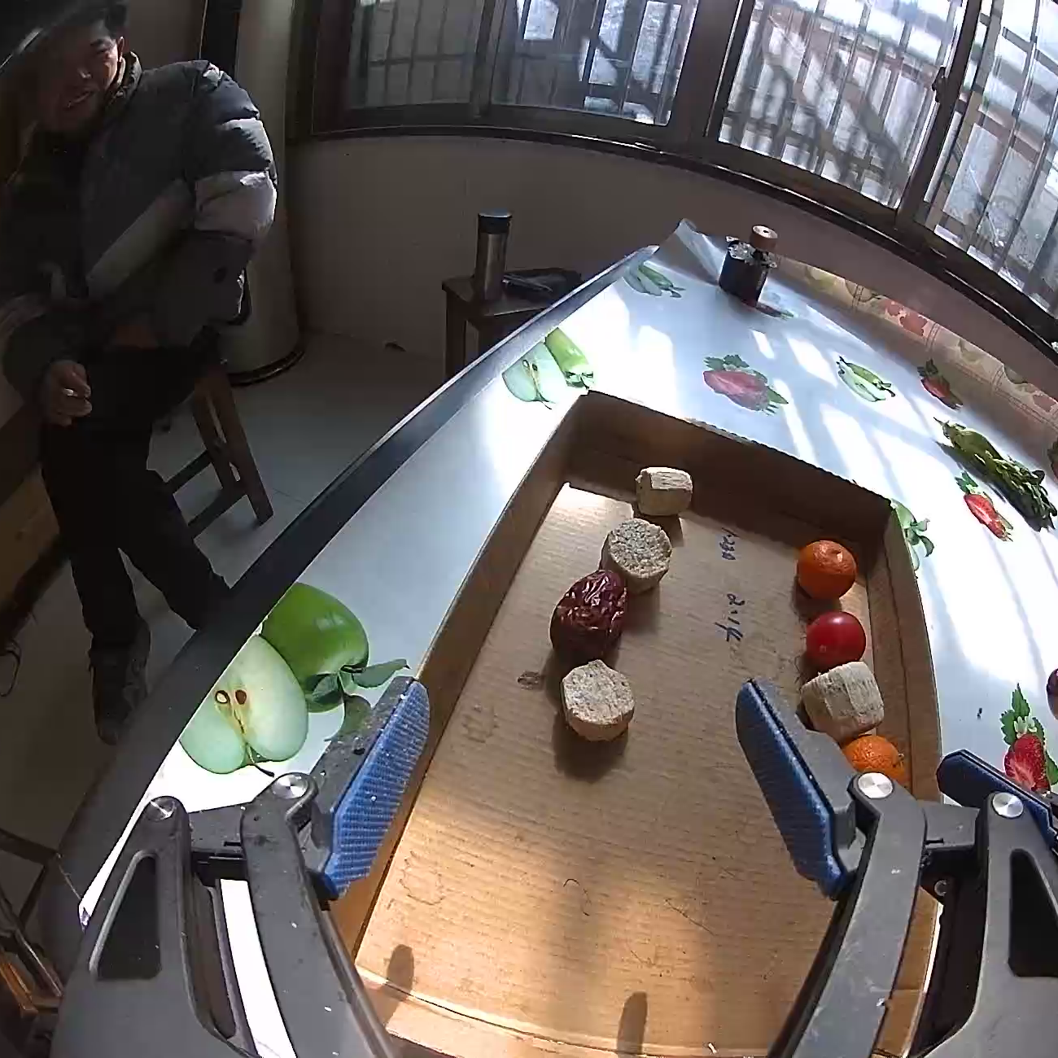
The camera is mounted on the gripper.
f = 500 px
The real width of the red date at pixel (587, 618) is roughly 3 centimetres.
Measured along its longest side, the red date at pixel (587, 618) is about 4 centimetres.
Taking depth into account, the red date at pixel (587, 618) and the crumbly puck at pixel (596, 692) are 3 centimetres apart.
